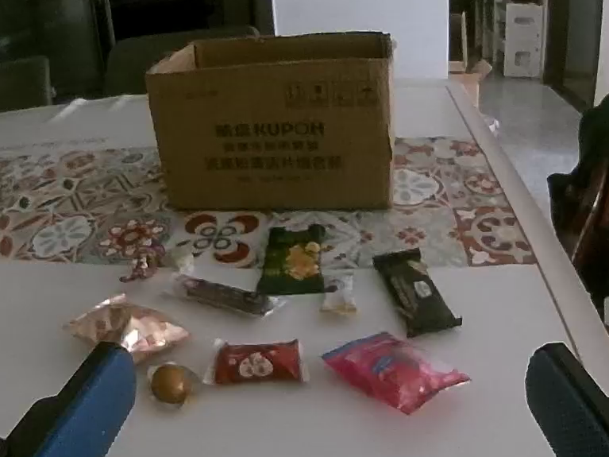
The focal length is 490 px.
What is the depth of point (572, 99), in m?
3.06
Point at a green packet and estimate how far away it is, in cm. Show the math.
Pixel: (291, 269)
Edge pixels: (265, 259), (319, 259)
Size in pixels = 319 - 265 = 54 px
True size: about 4.6 cm
Distance from the camera = focal length * true size / size in pixels = 490 * 4.6 / 54 = 41.7 cm
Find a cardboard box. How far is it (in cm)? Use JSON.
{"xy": [260, 121], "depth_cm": 44.0}
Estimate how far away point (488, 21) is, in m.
3.73
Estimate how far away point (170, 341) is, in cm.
31.8
